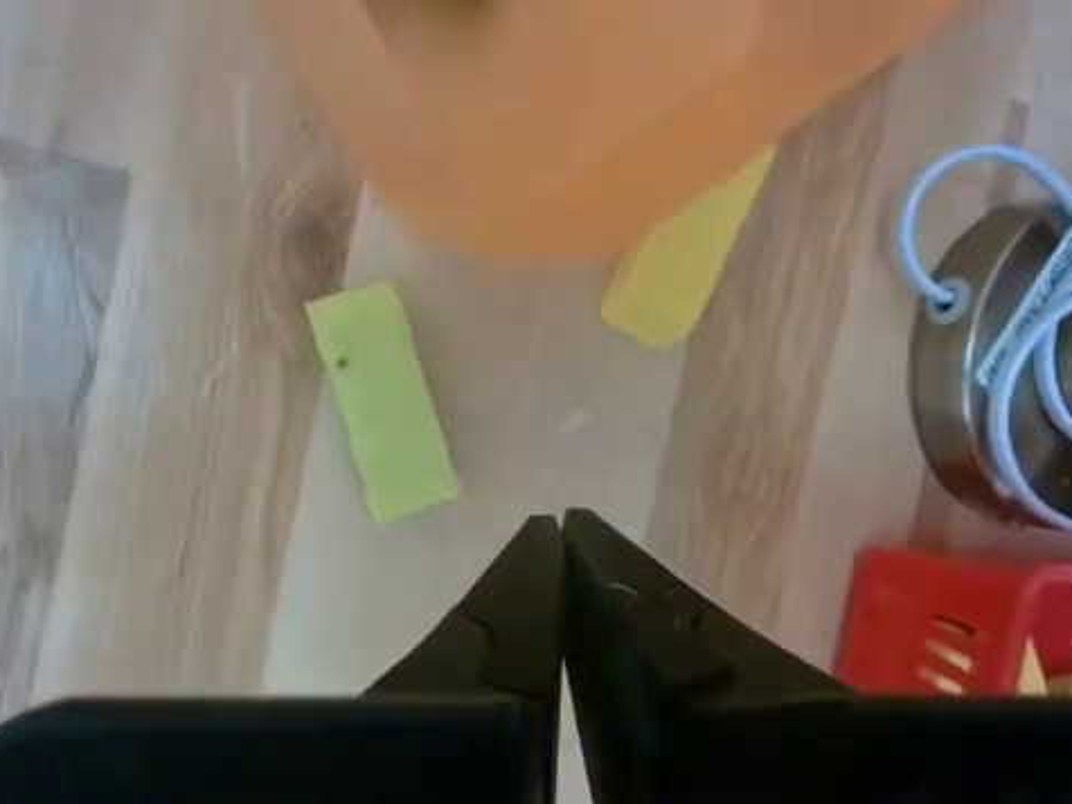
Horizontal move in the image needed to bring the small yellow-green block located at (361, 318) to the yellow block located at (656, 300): right.
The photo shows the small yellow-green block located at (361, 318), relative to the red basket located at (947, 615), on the left.
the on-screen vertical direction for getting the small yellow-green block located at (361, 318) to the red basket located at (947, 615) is down
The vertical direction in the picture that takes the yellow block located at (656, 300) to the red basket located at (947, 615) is down.
